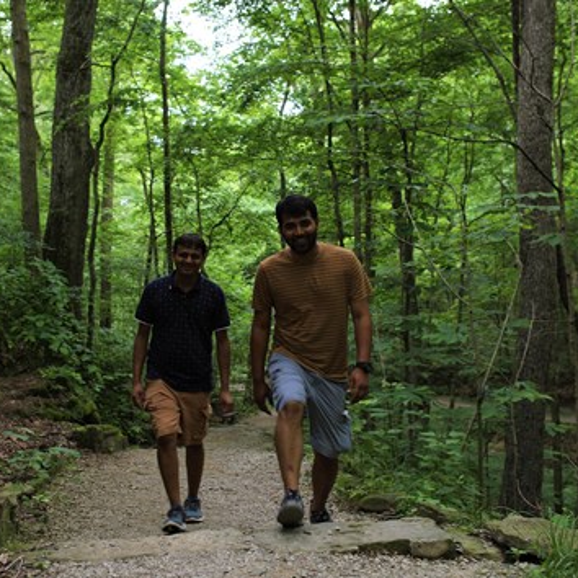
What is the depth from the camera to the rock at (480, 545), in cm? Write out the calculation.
Edges: (453, 540), (504, 558)
True span parallel to the image plane ≈ 31.1 cm
Apparent span = √((504 − 453)² + (558 − 540)²) = 54 px
Focal length ≈ 640 px
Depth = focal length × true span ÷ apparent span = 640 × 31.1 ÷ 54 = 368.6 cm
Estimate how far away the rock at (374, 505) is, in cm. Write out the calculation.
Edges: (356, 504), (398, 504)
True span parallel to the image plane ≈ 34.0 cm
Apparent span = 398 − 356 = 42 px
Depth = focal length × true span ÷ apparent span = 640 × 34.0 ÷ 42 = 518.1 cm
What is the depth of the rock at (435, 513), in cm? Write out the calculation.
Edges: (416, 506), (461, 521)
True span parallel to the image plane ≈ 33.7 cm
Apparent span = √((461 − 416)² + (521 − 506)²) = 47 px
Depth = focal length × true span ÷ apparent span = 640 × 33.7 ÷ 47 = 458.9 cm
